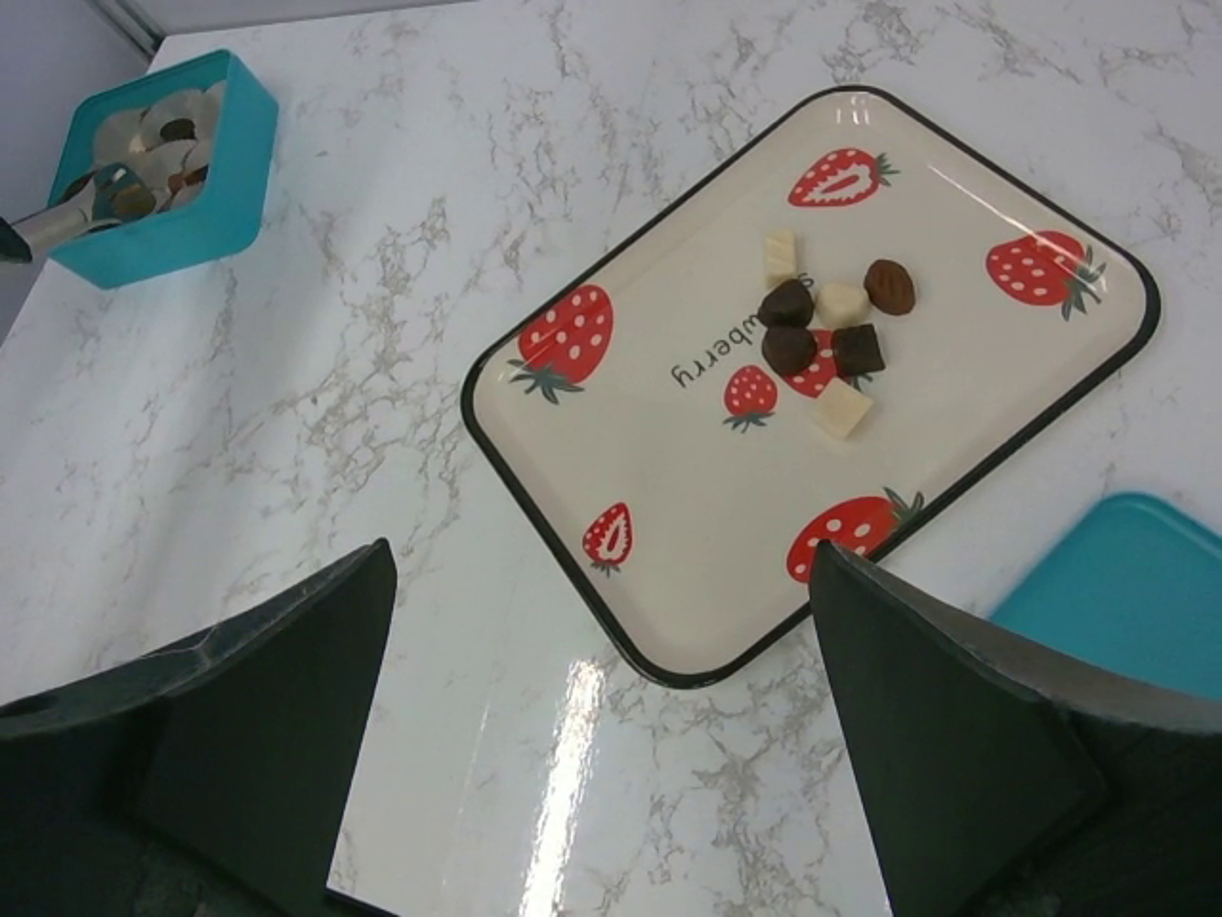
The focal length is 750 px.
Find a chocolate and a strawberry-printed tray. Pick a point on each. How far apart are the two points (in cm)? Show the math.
Chocolate: at (787, 348), depth ≈ 44.5 cm
Strawberry-printed tray: at (676, 472), depth ≈ 45.0 cm
Gap in the image plane ≈ 9.9 cm
Depth gap = 45.0 − 44.5 = 0.5 cm
Total distance = √(gap in the image plane² + depth gap²) = √(9.9² + 0.5²) = 9.9 cm
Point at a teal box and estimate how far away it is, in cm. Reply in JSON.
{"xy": [218, 224], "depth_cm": 61.5}
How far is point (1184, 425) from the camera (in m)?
0.381
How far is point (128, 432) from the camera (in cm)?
60.5
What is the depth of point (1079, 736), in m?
0.065
